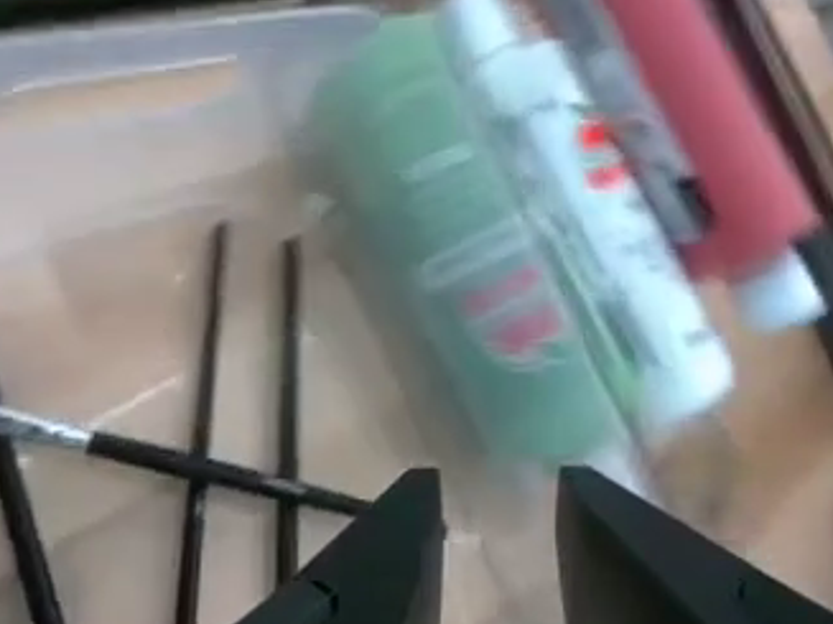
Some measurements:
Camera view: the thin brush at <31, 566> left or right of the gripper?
left

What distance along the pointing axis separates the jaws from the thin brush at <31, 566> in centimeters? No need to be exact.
about 6 cm

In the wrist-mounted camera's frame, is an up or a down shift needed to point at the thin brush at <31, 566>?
down

